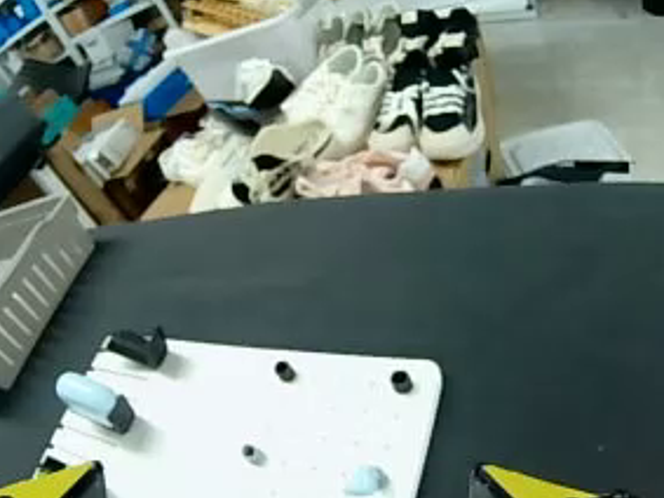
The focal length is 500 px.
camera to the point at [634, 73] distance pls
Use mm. 1771 mm or so.
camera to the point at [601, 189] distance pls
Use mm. 354 mm or so.
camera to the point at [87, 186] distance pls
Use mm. 1558 mm or so.
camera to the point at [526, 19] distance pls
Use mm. 2425 mm or so.
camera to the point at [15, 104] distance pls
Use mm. 1327 mm or so.
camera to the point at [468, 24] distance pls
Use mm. 1086 mm or so.
